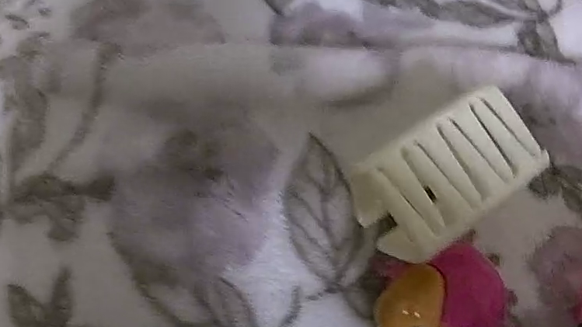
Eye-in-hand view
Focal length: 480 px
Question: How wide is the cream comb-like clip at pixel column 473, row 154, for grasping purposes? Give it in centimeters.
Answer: 2.9

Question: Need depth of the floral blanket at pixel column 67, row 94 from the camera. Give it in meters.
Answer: 0.162

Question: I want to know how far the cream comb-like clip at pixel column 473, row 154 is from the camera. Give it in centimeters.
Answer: 12.4

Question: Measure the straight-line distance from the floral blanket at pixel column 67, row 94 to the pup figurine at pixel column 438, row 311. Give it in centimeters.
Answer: 15.5

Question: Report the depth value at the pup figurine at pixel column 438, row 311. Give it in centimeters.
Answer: 12.2

